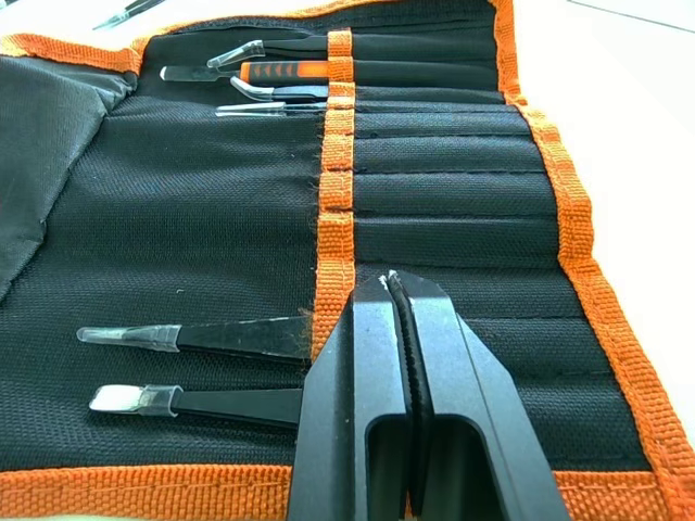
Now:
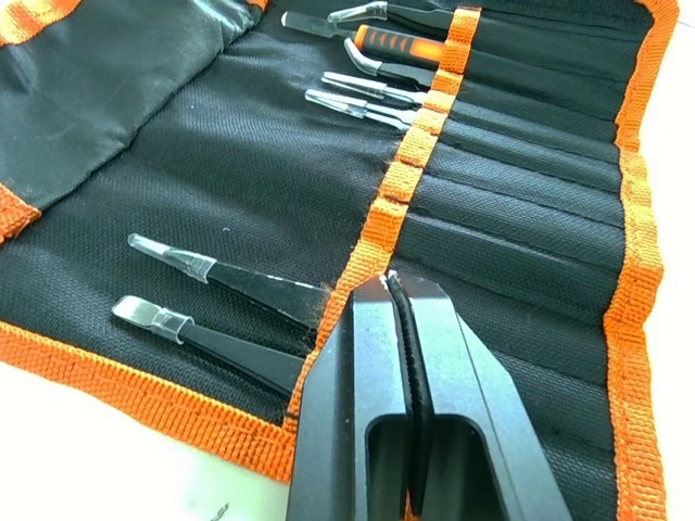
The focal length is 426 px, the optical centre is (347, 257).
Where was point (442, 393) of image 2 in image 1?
on the gripper
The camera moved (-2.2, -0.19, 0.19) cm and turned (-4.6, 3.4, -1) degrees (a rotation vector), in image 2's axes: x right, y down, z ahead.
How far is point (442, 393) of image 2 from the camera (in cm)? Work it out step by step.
Match in image 1: it moves with the camera, so can't triangulate
Estimated depth ≈ 6.0 cm
